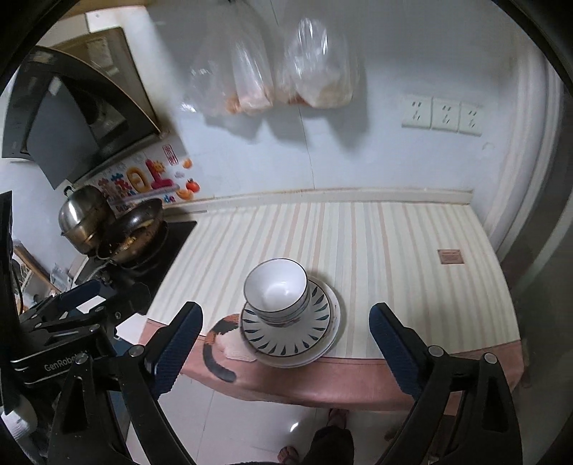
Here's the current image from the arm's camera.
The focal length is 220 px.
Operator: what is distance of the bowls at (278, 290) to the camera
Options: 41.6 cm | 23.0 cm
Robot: 41.6 cm
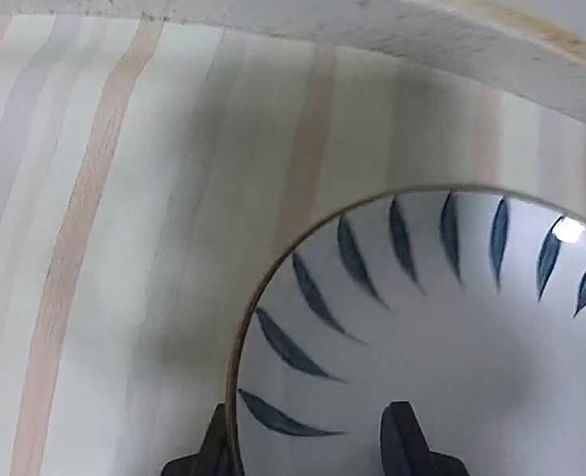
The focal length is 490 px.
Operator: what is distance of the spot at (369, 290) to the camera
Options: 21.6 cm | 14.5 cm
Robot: 14.5 cm
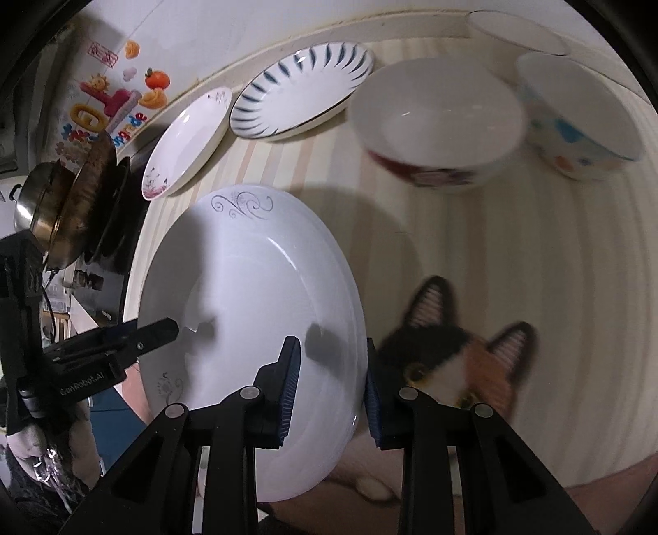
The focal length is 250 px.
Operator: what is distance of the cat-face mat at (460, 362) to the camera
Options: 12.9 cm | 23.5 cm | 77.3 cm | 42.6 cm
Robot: 12.9 cm
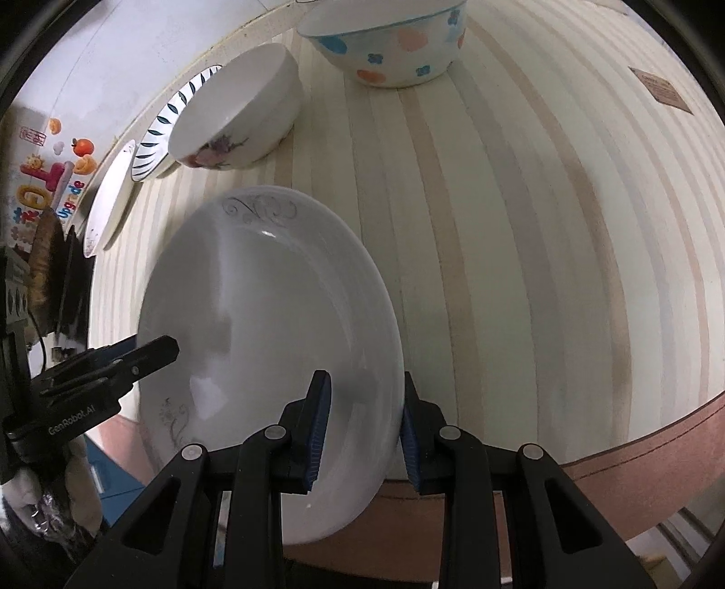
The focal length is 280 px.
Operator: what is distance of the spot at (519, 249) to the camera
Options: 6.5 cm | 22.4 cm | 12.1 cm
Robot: 12.1 cm
